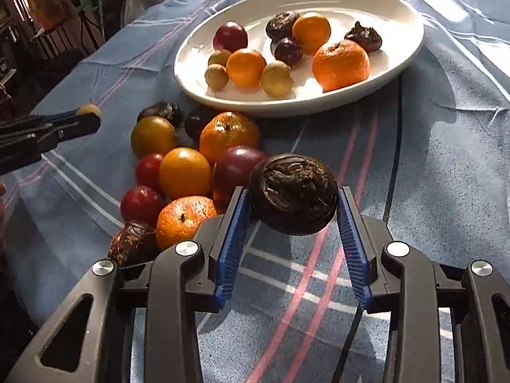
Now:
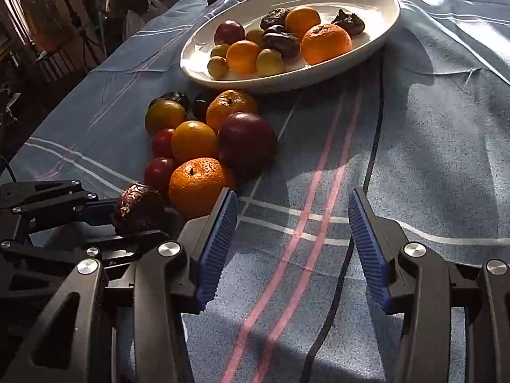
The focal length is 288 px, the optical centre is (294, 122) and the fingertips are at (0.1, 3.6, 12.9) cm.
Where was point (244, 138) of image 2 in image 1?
[242, 179]
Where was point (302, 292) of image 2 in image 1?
[302, 360]
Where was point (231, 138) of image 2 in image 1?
[228, 178]
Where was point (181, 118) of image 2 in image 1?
[171, 140]
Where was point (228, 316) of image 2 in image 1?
[224, 380]
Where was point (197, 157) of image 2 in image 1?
[188, 195]
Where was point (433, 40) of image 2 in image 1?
[457, 67]
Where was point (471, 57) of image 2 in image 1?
[498, 94]
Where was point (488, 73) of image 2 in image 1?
out of view
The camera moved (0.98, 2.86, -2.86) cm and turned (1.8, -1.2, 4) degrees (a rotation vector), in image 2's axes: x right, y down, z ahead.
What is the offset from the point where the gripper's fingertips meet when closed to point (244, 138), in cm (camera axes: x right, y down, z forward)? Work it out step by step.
Same point in image 1: (242, 179)
Lens distortion: small
Without the rotation = (242, 179) rotated by (-1.8, 1.2, -4) degrees = (252, 192)
Shift in y = 192 - 138 = 54 px
Pixels from centre = 192 - 122 = 70 px
Depth = (focal length · move down - pixels from centre · move ahead) / shift = (288 · 2.86 - 70 · (-2.86)) / 54 = (823.68 - (-200.2)) / 54 = 1023.88 / 54 = 19.0 cm
Right of the camera = (x - centre x) · depth / focal length = (244 - 294) · 19.0 / 288 = -3.3 cm
Down from the camera = (y - centre y) · depth / focal length = (138 - 122) · 19.0 / 288 = 1.1 cm
Offset = (right, down, depth) - fingertips = (-3.3, 1.1, 19.0) - (0.1, 3.6, 12.9) = (-3.4, -2.5, 6.1) cm
Between the fingers? no
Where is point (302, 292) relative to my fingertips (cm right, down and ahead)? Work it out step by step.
Same point in image 1: (302, 360)
Lens distortion: too large to triangulate
Estimated depth ≈ 12.3 cm
Right of the camera ≈ 0.4 cm
Down from the camera ≈ 8.3 cm
Offset = (right, down, depth) - fingertips = (0.4, 8.3, 12.3) - (0.1, 3.6, 12.9) = (0.3, 4.7, -0.6) cm
Between the fingers? no
